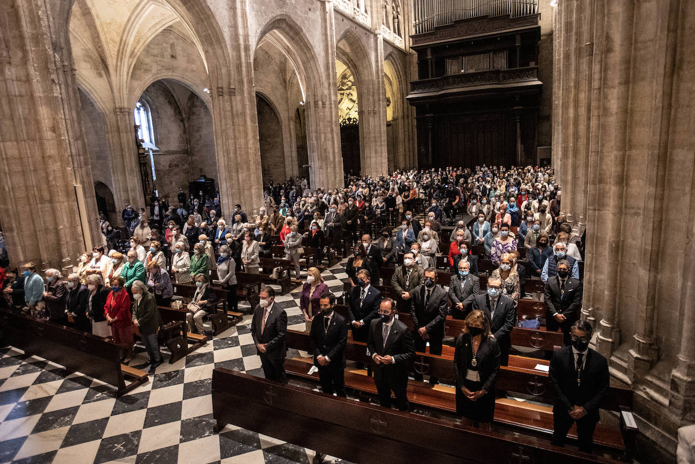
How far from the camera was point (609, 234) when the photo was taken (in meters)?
5.07

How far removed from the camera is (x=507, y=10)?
25.8 meters

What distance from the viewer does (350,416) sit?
4166 mm

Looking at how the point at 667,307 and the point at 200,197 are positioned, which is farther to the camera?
the point at 200,197

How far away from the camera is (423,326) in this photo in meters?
5.79

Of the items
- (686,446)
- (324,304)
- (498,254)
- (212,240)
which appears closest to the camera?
(686,446)

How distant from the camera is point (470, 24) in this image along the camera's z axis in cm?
2616

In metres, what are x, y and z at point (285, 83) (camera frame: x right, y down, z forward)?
(-4.28, -10.15, 29.07)

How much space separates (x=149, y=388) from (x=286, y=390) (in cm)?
273

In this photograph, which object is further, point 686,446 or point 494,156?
point 494,156

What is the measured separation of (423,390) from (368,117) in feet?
78.3

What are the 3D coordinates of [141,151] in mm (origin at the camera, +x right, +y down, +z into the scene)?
(-11146, -4332, 22769)

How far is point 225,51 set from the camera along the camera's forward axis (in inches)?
588

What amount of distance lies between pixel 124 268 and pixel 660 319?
7.90m

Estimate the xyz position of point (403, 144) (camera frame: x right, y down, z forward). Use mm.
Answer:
(4345, -6807, 32971)

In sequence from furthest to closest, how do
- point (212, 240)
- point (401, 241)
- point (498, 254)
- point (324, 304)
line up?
point (212, 240), point (401, 241), point (498, 254), point (324, 304)

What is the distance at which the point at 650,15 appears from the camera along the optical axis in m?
4.33

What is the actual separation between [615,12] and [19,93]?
10.8 metres

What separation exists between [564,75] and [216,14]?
11.3m

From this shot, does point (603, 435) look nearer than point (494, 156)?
Yes

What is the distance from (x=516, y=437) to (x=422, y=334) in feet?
6.66

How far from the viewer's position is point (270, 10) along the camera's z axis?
16903 mm

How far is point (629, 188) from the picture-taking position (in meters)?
4.75
